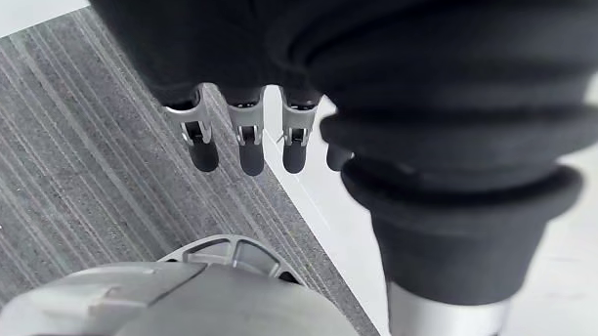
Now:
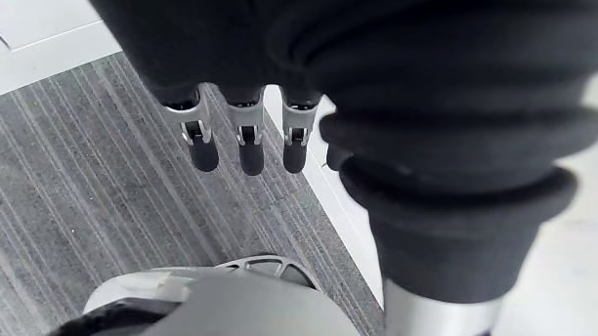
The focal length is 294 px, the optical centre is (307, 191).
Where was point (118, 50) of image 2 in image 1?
[40, 21]
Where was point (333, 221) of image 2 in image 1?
[295, 201]
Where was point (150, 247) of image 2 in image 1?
[93, 240]
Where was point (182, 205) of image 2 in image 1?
[126, 192]
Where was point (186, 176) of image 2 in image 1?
[128, 159]
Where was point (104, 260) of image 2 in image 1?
[39, 257]
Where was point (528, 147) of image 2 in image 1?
on the gripper
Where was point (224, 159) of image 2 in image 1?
[171, 140]
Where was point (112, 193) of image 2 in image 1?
[43, 183]
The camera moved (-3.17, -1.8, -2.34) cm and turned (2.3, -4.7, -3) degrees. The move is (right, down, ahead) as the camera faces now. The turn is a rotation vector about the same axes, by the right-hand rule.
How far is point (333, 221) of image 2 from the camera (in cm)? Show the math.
In image 1: (295, 201)
Lens distortion: small
With the camera's turn undone = (295, 201) rotated by (-2.3, 4.7, 3) degrees = (318, 213)
Parallax in x = 318 - 333 = -15 px
Pixels from centre = 318 - 307 = 11 px
Depth = (focal length × move right - pixels from centre × move ahead) / parallax = (294 × (-3.17) - 11 × (-2.34)) / (-15) = (-931.98 - (-25.74)) / (-15) = -906.24 / (-15) = 60.4 cm
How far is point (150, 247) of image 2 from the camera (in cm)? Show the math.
In image 1: (93, 240)
Lens distortion: small
With the camera's turn undone = (93, 240) rotated by (-2.3, 4.7, 3) degrees = (124, 239)
Parallax in x = 124 - 150 = -26 px
Pixels from centre = 124 - 307 = -183 px
Depth = (focal length × move right - pixels from centre × move ahead) / parallax = (294 × (-3.17) - (-183) × (-2.34)) / (-26) = (-931.98 - 428.22) / (-26) = -1360.2 / (-26) = 52.3 cm
